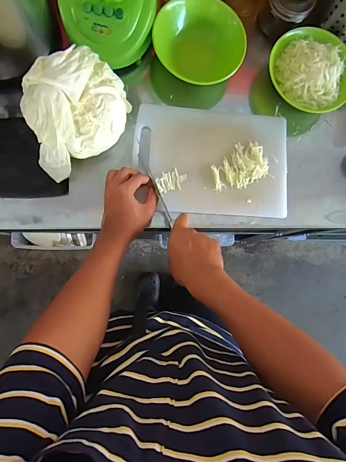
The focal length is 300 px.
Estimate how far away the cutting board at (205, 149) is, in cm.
58.5
